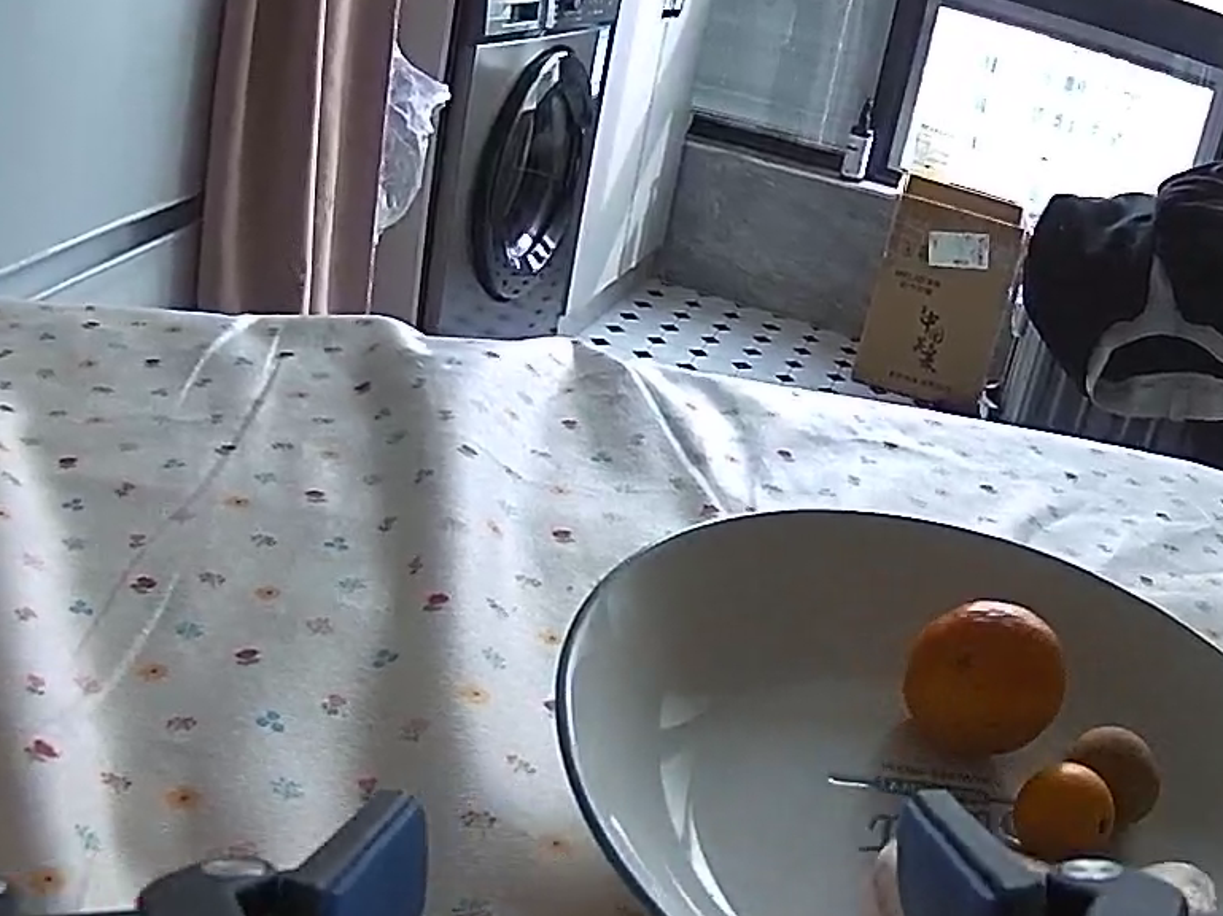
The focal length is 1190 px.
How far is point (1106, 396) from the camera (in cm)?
123.3
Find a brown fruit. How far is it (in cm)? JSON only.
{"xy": [1109, 752], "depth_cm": 29.5}
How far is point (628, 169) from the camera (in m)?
2.46
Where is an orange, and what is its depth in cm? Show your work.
Pixel: (985, 681)
Opposite edges: (904, 677), (1066, 677)
Size in pixels = 1066 − 904 = 162 px
True size ≈ 4.5 cm
Depth = focal length × true size ÷ size in pixels = 1190 × 4.5 ÷ 162 = 33.1 cm
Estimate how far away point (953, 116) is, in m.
2.77
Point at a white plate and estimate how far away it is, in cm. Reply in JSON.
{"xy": [738, 738], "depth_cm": 30.2}
